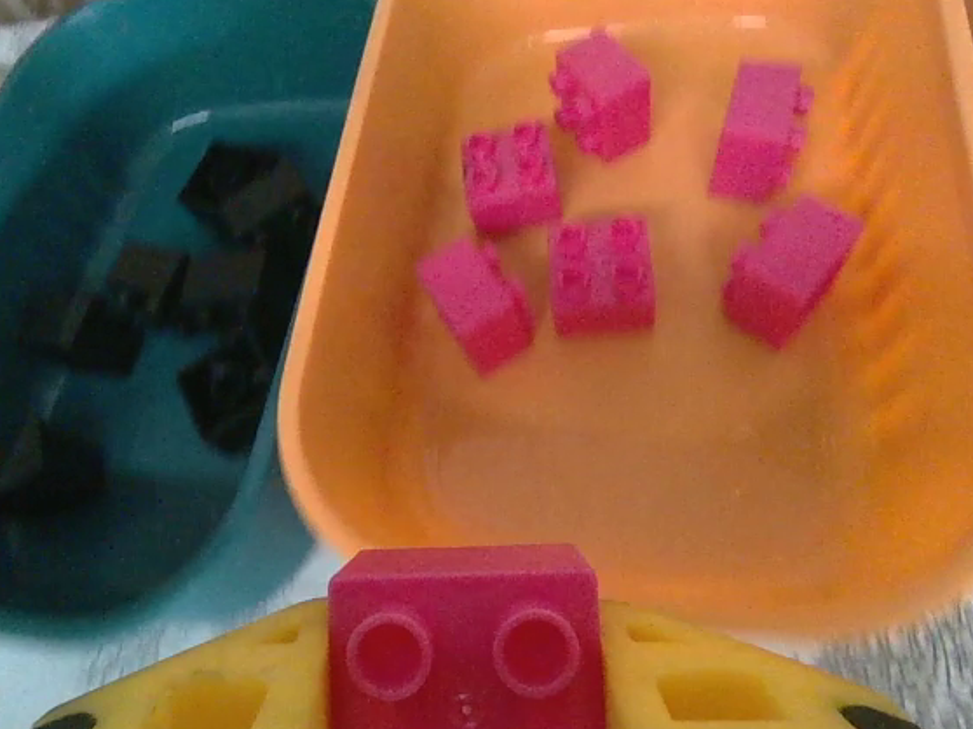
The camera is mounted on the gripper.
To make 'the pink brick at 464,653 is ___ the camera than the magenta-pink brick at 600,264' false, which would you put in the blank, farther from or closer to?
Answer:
farther from
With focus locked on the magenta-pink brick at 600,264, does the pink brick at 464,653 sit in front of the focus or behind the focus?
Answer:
in front of the focus
